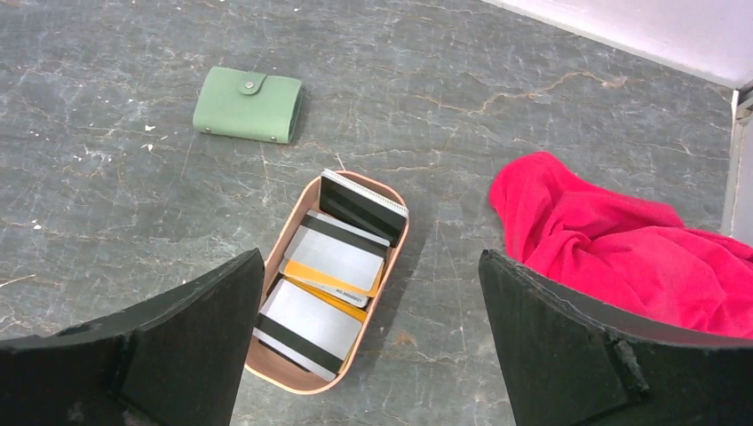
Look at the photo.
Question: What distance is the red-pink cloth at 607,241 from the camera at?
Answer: Maybe 306 millimeters.

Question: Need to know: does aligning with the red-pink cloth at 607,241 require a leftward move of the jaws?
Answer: nope

